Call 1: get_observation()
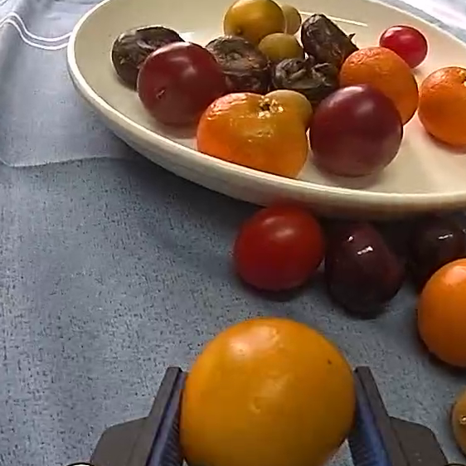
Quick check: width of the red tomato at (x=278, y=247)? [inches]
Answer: 1.2
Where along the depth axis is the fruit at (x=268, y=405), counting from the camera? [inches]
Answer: 3.8
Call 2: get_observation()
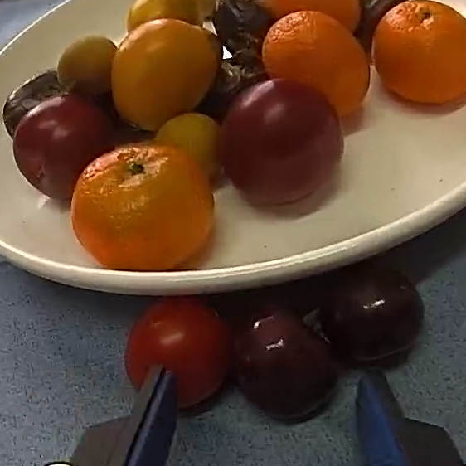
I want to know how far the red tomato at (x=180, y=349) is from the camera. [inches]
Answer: 5.0
